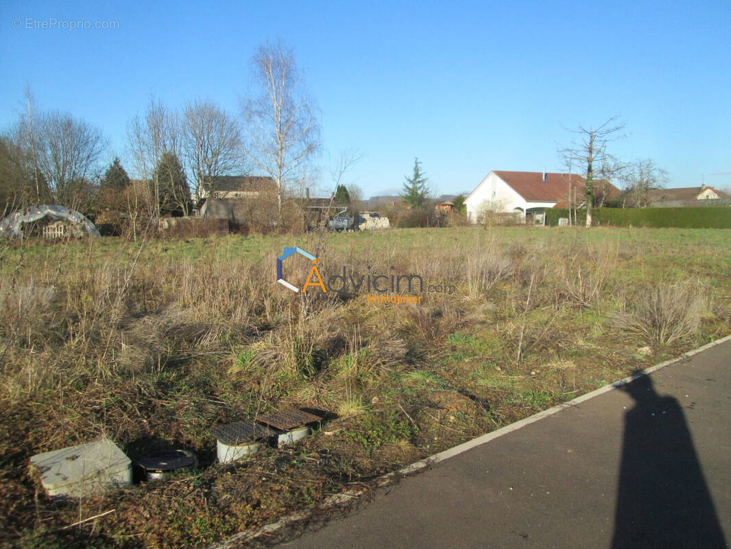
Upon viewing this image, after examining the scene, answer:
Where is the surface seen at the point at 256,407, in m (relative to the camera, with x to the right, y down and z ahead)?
(-1.04, 1.28, 4.74)

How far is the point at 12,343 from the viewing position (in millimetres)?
4695

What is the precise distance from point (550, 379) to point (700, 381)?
1.67 meters

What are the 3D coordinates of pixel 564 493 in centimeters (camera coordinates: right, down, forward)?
(132, 145, 328)

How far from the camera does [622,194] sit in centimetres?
5669

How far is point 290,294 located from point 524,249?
33.0ft

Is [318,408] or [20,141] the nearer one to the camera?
[318,408]

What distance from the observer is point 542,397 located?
16.7 ft

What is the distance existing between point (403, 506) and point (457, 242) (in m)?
11.0

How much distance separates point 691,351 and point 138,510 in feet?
23.1

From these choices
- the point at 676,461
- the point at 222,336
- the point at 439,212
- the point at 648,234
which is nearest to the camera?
the point at 676,461

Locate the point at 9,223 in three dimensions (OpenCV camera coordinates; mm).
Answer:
(-3659, -526, 5098)

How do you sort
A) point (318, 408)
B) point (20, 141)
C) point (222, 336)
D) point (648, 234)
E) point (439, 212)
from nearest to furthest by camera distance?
point (318, 408), point (222, 336), point (20, 141), point (648, 234), point (439, 212)

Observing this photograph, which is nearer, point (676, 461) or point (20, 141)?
point (676, 461)

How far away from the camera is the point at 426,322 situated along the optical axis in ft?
24.3

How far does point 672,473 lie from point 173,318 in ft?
18.7

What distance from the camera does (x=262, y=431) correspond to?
159 inches

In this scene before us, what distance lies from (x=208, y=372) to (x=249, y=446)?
189 cm

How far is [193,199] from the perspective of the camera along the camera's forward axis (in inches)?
1558

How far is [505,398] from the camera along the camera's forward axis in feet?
16.7

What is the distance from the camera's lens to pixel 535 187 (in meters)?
63.0

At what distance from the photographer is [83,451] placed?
3525 millimetres

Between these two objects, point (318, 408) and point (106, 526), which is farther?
point (318, 408)
